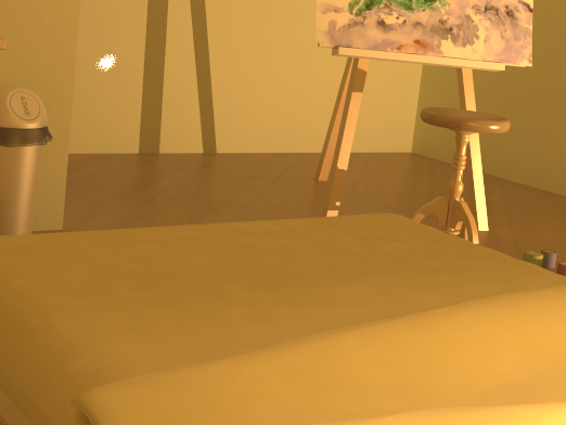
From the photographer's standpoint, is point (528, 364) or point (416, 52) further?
point (416, 52)

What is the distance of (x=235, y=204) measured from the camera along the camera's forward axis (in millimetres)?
4218

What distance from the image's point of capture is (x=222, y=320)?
1459mm

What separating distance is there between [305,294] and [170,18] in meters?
3.72

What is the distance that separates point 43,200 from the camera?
3438 millimetres

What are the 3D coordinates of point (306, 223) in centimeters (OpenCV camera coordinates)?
(5, 2, 212)

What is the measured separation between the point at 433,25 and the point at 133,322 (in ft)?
9.53

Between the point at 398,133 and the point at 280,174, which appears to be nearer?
the point at 280,174

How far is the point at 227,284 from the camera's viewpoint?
5.36ft

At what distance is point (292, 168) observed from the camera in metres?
5.24

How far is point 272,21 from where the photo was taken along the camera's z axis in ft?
17.9

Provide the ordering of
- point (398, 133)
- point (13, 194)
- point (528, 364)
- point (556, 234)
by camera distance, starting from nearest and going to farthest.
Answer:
1. point (528, 364)
2. point (13, 194)
3. point (556, 234)
4. point (398, 133)

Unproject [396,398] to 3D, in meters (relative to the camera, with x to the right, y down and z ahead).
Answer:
(0.14, 0.23, 1.22)

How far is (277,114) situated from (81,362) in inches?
175

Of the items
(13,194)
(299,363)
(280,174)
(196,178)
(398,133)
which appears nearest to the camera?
(299,363)

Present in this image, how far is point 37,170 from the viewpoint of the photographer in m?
3.11

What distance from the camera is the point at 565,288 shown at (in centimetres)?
157

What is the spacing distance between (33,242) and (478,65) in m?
2.75

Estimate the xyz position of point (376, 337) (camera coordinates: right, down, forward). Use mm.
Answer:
(125, 165, 1281)

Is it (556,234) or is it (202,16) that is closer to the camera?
(556,234)

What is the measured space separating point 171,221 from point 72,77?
72cm

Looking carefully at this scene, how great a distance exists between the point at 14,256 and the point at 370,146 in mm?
4608

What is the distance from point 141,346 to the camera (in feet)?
4.34
